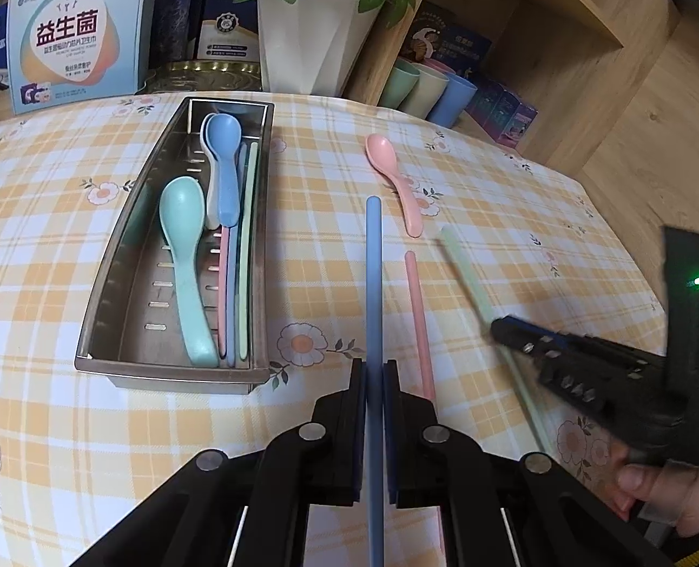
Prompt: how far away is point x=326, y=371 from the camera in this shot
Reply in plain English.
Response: It's about 19.4 cm away.

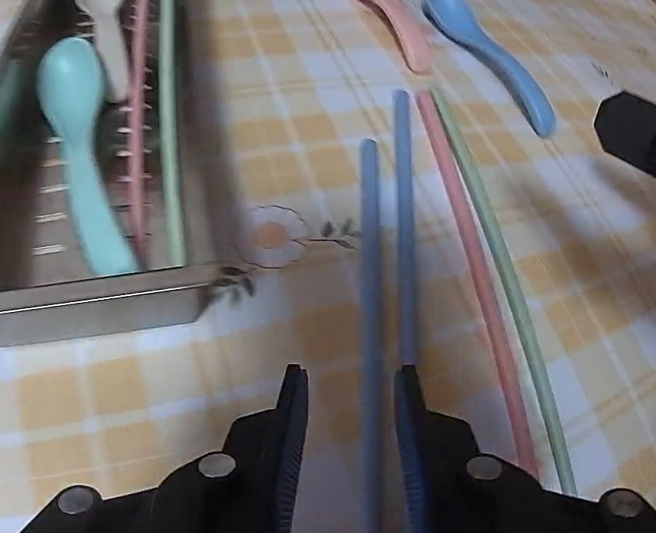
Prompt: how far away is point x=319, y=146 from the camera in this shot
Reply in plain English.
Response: It's about 21.6 cm away.

